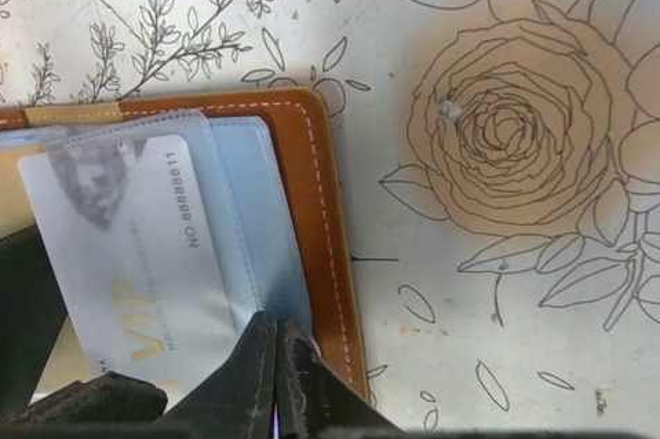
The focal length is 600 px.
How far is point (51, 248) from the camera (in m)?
0.166
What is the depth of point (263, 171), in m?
0.134
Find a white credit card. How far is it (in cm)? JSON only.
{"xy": [116, 205], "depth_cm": 15.1}
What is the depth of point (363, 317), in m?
0.143
